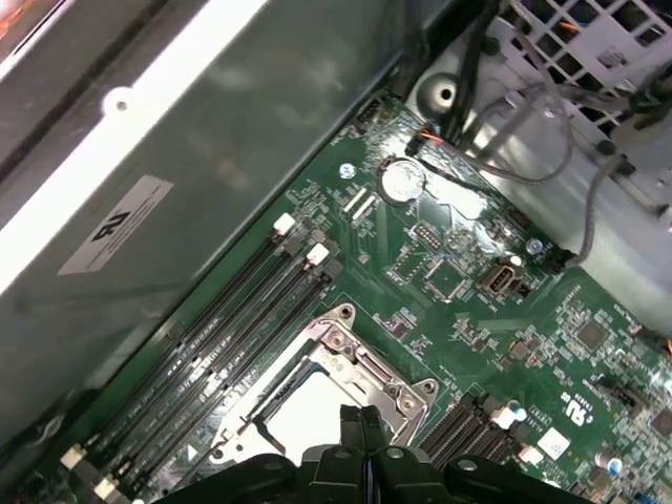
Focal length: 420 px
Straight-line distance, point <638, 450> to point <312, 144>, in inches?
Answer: About 8.8 in.
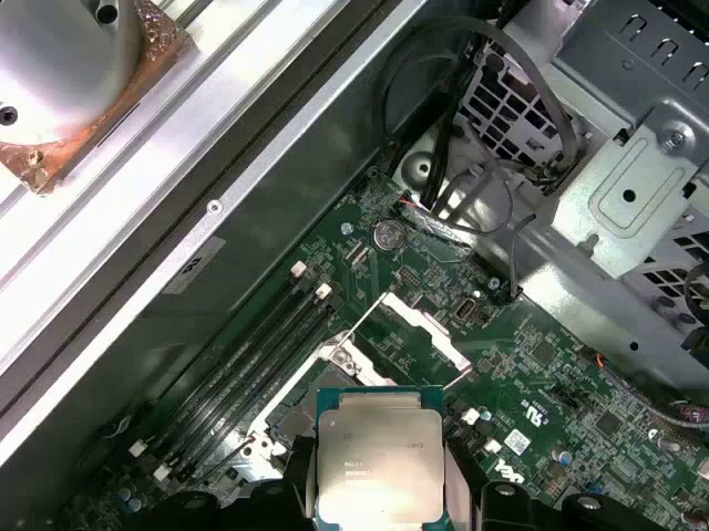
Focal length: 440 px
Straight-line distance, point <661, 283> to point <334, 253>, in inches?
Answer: About 8.0 in.
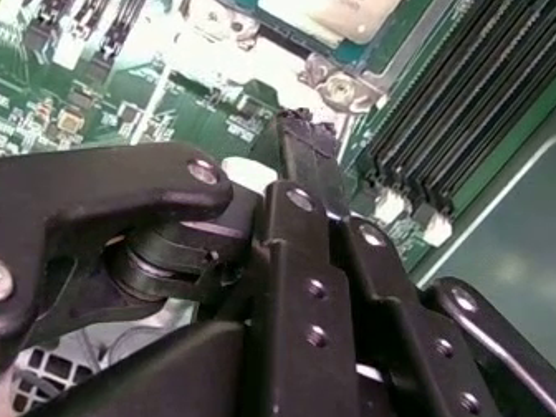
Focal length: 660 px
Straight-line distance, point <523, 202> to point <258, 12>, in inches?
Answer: About 4.2 in.
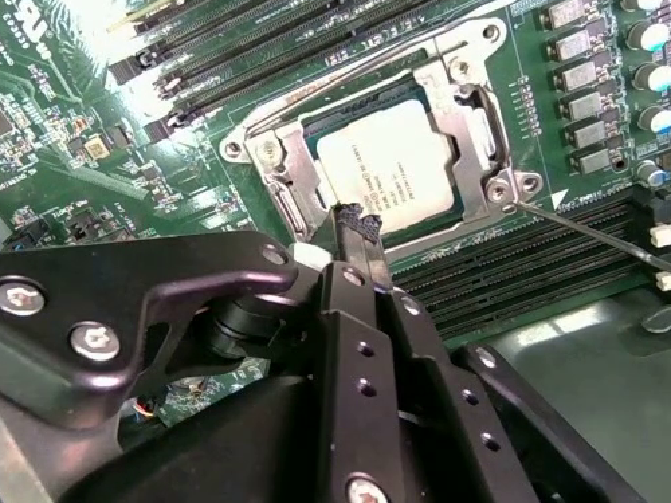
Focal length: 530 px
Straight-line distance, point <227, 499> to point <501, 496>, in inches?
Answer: About 1.5 in.
